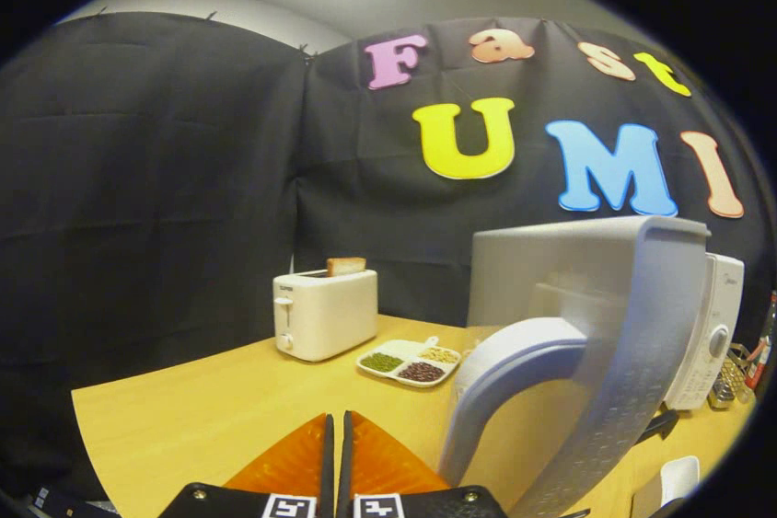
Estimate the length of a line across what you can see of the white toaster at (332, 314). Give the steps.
Real size ≈ 20.1 cm
Edges: (274, 316), (376, 314)
Apparent size = √((376 - 274)² + (316 - 314)²) = 102 px
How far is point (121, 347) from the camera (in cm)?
64.1
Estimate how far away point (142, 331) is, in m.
0.682
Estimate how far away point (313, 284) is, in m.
0.494
